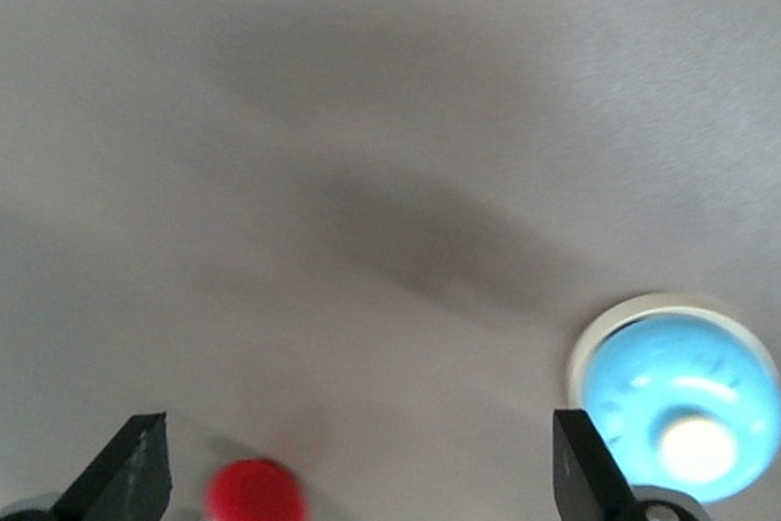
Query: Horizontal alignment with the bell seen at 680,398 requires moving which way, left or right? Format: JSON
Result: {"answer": "right"}
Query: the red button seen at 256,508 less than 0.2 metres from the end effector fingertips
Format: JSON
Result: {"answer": true}
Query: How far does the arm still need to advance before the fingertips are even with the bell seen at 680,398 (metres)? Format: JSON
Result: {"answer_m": 0.021}
